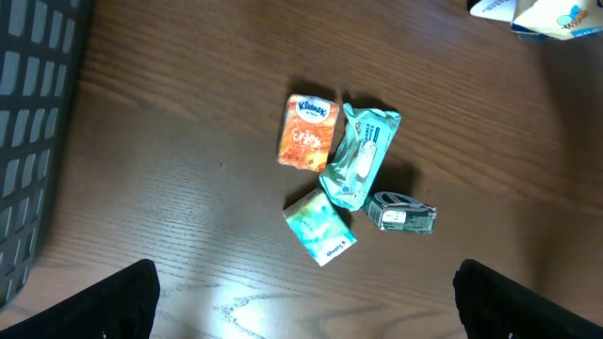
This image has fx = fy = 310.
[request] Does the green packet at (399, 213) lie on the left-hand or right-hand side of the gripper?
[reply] Right
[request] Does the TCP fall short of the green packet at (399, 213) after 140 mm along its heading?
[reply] Yes
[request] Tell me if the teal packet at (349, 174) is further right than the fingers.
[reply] Yes
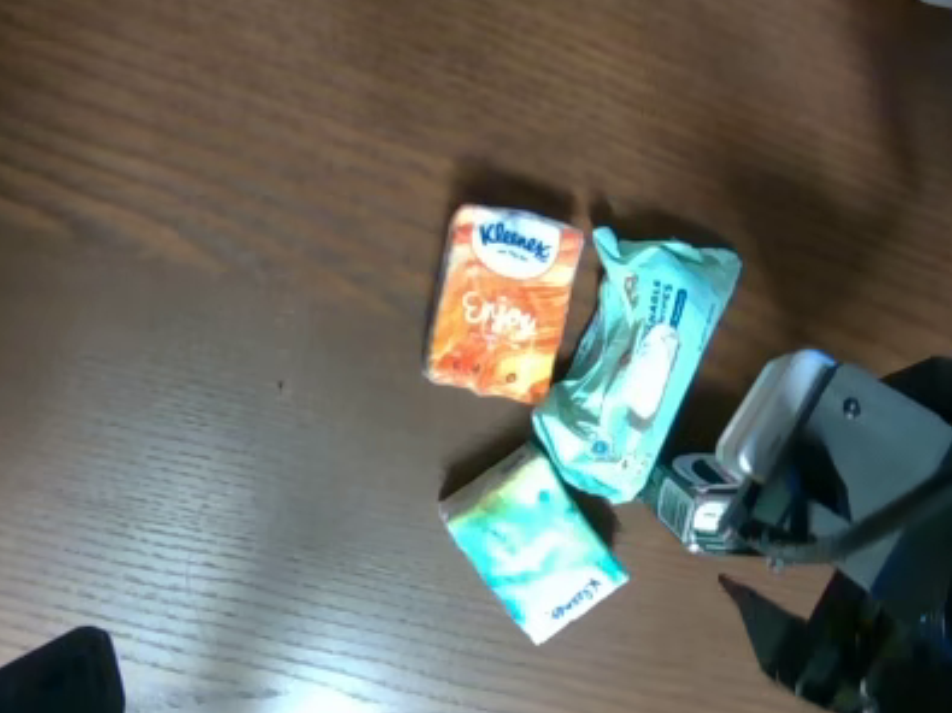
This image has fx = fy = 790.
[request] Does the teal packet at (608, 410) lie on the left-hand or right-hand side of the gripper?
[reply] Right
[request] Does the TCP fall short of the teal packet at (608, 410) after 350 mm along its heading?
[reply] No
